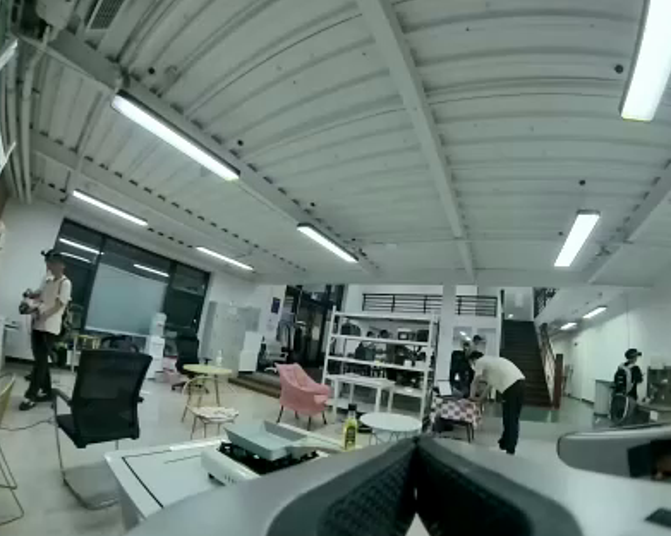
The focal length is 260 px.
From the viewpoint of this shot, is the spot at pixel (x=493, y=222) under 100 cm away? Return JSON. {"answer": false}
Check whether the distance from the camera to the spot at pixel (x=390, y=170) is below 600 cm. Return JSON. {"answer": true}
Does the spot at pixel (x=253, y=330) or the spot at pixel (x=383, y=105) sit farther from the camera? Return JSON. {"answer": "spot at pixel (x=253, y=330)"}
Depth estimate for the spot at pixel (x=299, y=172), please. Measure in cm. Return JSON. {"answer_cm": 283}
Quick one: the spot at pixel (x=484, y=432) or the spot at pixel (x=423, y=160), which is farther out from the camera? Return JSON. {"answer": "spot at pixel (x=484, y=432)"}
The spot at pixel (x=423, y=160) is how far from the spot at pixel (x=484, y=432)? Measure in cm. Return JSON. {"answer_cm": 384}
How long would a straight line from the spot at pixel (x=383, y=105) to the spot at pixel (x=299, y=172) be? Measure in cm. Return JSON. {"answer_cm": 125}
